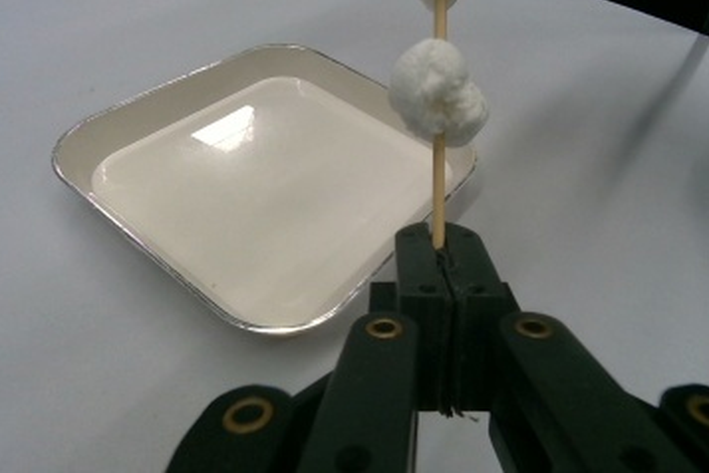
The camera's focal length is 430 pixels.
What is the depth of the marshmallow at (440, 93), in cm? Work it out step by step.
Actual size ≈ 1.7 cm
Edges: (404, 120), (467, 74)
Size in the image = sqrt((467 - 404)^2 + (120 - 74)^2) = 78 px
Depth = focal length * actual size / size in the image = 430 * 1.7 / 78 = 9.4 cm
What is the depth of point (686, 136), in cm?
28.5
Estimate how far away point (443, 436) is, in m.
0.142
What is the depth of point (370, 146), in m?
0.231
